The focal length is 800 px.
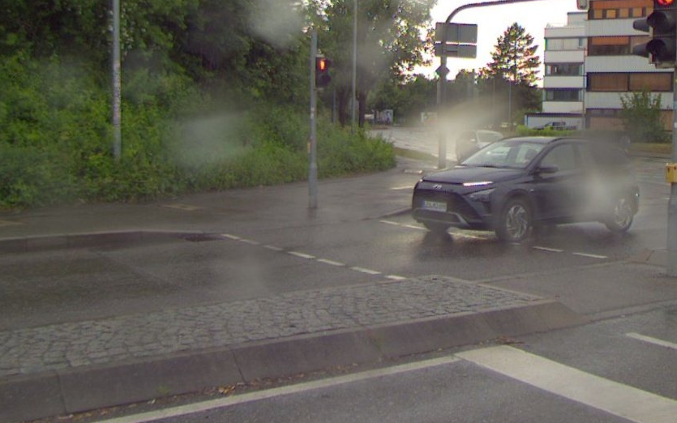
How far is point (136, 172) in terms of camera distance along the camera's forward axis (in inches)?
615

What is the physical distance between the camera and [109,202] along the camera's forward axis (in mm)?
14479

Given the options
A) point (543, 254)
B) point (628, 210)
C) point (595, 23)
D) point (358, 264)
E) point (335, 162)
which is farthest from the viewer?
point (595, 23)

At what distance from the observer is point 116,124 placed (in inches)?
628

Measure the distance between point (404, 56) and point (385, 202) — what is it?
32411mm

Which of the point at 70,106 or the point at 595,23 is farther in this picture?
the point at 595,23

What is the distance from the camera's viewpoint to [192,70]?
77.6 feet

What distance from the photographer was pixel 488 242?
11.4 m

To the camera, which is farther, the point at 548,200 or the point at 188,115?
the point at 188,115

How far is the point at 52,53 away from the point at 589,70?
6112cm

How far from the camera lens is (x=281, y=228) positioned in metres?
11.8

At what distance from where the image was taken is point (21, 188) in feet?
43.5

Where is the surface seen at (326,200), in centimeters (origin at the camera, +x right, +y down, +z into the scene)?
(-21, -21, 1509)

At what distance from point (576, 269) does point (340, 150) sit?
1499 cm

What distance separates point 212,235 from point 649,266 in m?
5.65

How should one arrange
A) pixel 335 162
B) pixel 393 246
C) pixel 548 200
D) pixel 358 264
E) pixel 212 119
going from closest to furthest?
pixel 358 264 → pixel 393 246 → pixel 548 200 → pixel 212 119 → pixel 335 162

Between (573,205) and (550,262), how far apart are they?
3.31 metres

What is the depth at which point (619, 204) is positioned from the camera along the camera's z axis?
13.0 meters

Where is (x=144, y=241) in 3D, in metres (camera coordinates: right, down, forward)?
(-2.45, 0.36, 10.39)

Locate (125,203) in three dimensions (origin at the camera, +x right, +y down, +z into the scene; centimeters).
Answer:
(-406, -17, 1556)

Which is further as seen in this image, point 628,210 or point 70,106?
point 70,106

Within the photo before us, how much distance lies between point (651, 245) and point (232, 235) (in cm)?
547

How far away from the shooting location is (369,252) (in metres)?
9.91
